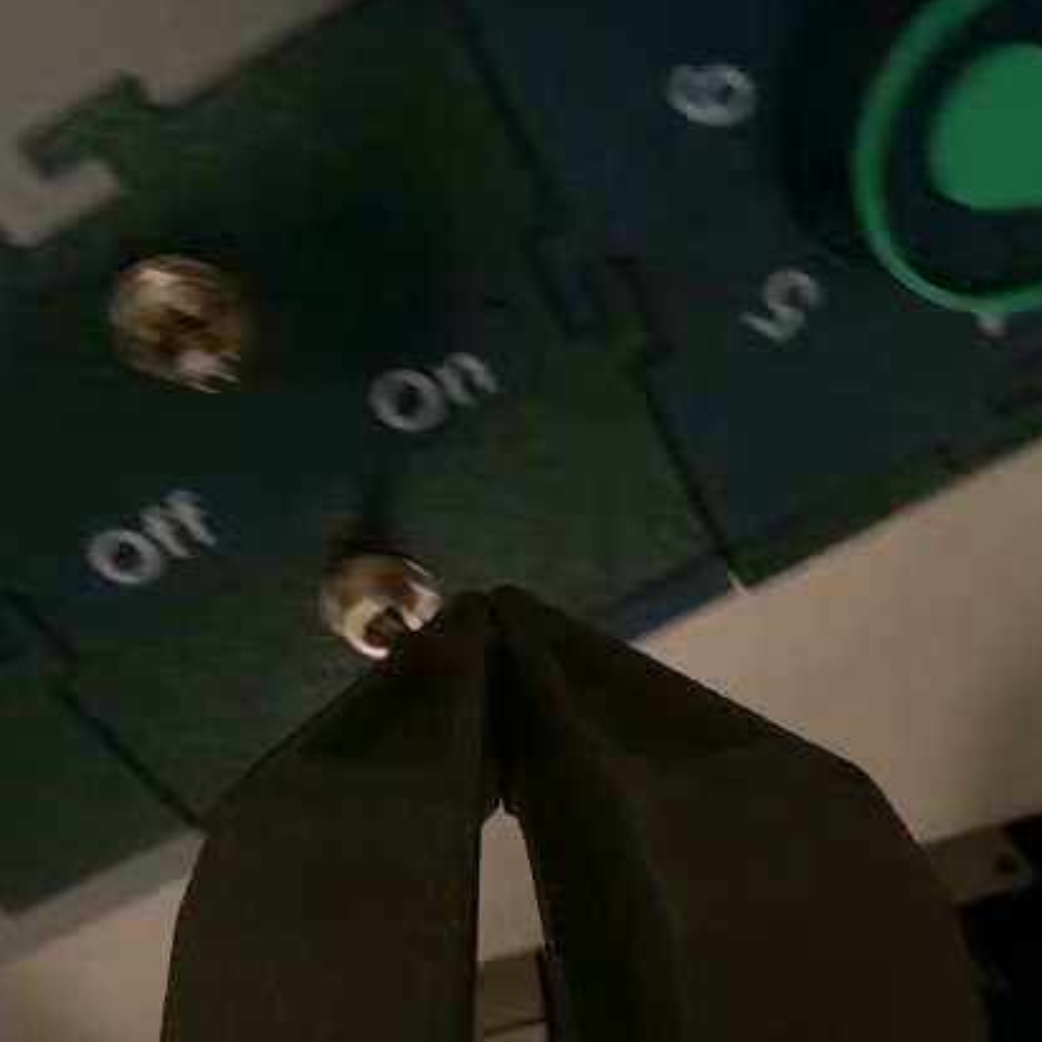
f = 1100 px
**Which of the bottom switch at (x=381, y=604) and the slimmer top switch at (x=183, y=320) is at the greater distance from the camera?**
My answer is the bottom switch.

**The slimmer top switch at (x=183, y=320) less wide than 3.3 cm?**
Yes

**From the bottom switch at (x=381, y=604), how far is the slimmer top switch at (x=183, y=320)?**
I get 52 mm.

